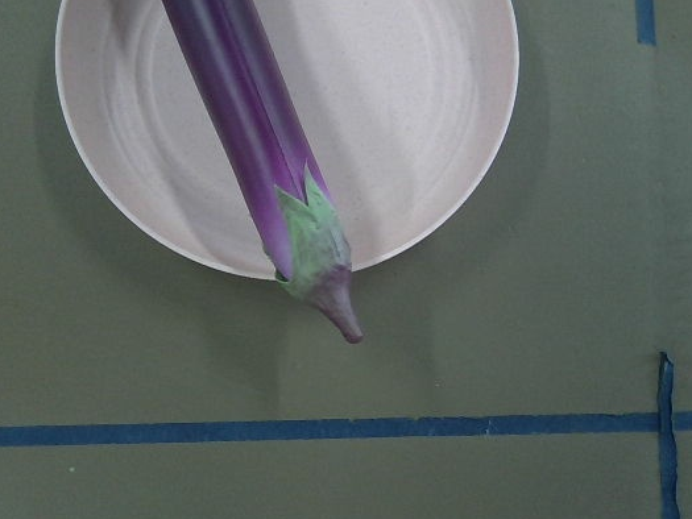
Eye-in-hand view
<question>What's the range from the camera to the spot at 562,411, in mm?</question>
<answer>324 millimetres</answer>
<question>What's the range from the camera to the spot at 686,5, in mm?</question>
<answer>351 millimetres</answer>
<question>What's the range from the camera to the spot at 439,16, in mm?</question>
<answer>335 millimetres</answer>
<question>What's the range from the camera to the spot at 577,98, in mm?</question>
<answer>342 millimetres</answer>
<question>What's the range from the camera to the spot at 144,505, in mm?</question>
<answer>308 millimetres</answer>
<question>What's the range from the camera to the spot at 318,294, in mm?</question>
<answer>262 millimetres</answer>
